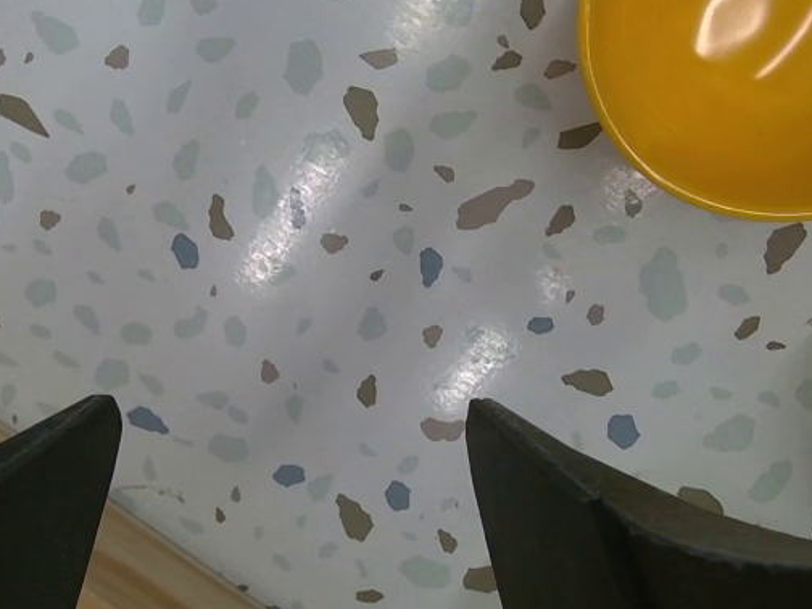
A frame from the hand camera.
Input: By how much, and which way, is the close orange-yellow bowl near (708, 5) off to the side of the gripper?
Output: right: 12.5 centimeters
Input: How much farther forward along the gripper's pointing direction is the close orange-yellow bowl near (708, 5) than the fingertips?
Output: 11.1 centimeters
